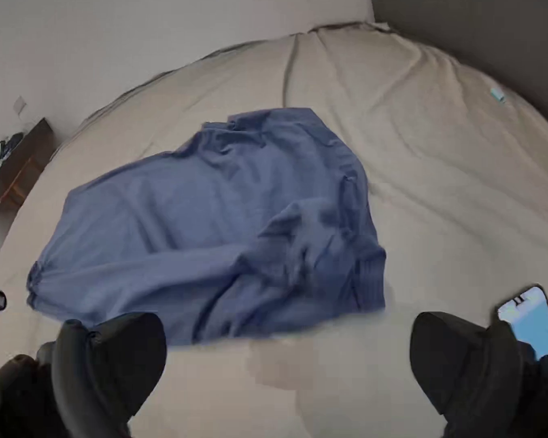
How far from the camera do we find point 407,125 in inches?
12.07

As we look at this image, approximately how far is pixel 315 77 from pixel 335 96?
5.18 inches

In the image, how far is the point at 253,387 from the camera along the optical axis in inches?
6.52

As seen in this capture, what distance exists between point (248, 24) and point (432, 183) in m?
1.21

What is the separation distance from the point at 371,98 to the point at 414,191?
0.787 ft

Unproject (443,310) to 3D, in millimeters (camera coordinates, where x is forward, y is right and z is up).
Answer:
(159, 151, -84)

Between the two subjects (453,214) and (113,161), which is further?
(113,161)

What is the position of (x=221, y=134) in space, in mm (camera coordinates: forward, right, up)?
(339, -84, 132)

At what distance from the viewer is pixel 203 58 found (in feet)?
3.33

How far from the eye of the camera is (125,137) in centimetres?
59.2

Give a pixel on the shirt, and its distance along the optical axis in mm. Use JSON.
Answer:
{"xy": [213, 227], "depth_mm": 279}

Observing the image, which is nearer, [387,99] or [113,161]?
[387,99]

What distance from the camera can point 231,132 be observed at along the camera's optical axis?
13.16 inches

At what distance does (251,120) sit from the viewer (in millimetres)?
336

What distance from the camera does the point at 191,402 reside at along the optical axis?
0.16 metres

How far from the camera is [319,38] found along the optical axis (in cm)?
77.4

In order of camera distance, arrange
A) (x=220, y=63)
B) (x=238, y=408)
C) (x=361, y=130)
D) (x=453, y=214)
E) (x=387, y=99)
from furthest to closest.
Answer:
1. (x=220, y=63)
2. (x=387, y=99)
3. (x=361, y=130)
4. (x=453, y=214)
5. (x=238, y=408)

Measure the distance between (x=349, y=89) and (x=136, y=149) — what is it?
1.703 ft
